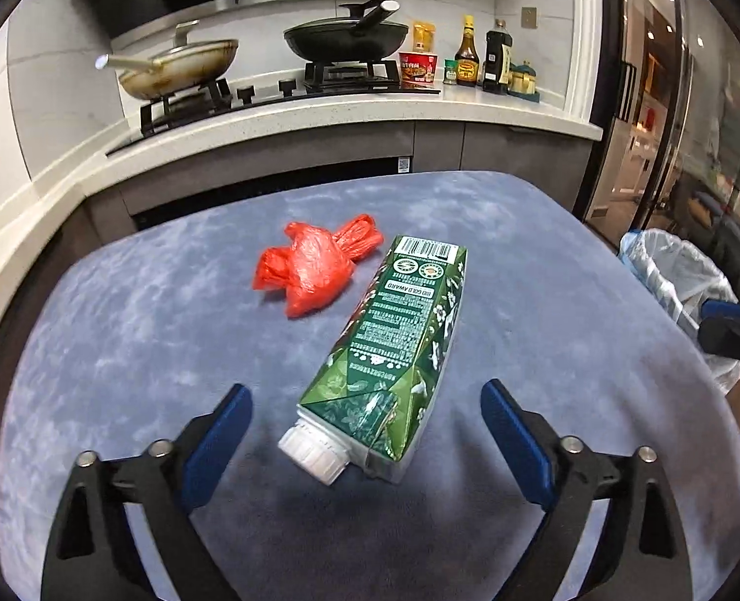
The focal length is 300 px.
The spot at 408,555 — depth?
3.9 inches.
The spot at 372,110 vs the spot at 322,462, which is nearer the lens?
The spot at 322,462.
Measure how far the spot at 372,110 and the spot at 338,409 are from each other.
20.5 inches.
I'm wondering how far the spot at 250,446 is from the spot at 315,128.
19.9 inches.
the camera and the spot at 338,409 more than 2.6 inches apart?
Yep.
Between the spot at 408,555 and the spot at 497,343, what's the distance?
5.2 inches.
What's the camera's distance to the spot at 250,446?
5.3 inches.
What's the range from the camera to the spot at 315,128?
18.5 inches.
